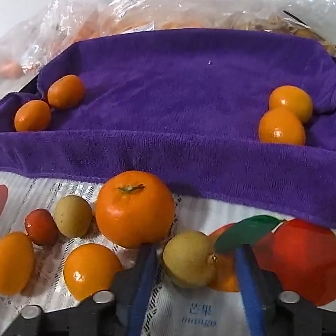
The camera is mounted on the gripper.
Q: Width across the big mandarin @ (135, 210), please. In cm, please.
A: 4.1 centimeters.
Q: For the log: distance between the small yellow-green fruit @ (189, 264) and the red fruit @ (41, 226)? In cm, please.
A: 9.4 centimeters.
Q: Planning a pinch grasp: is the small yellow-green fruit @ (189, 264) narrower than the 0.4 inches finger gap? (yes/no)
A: No.
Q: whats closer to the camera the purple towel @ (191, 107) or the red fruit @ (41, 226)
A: The red fruit.
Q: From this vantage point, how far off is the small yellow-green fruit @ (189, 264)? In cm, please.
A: 10.7 centimeters.
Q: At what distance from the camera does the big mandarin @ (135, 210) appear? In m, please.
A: 0.112 meters.
